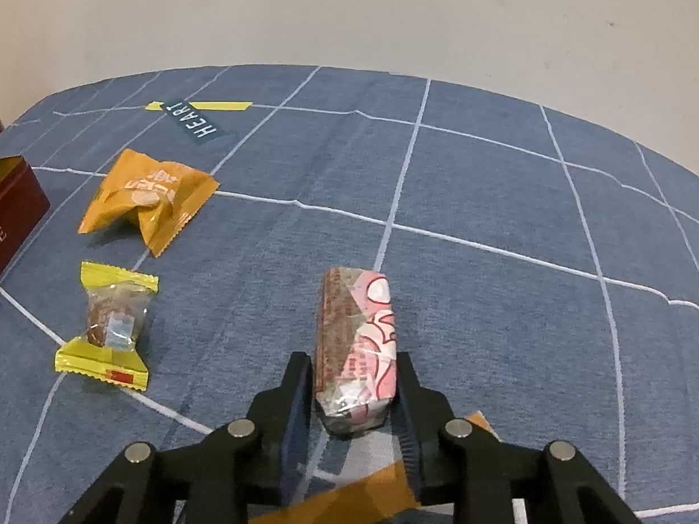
Operator: Quick question, how long is the pink snack?
1: 2.1 inches
2: 1.3 inches
Robot: 1
Operator: How far do you reckon the orange packet seen at (161, 196) is from the pink snack seen at (355, 322)?
1: 5.1 inches
2: 2.4 inches
Robot: 1
Operator: How wide does the pink snack measure?
1: 1.8 inches
2: 0.9 inches
Robot: 2
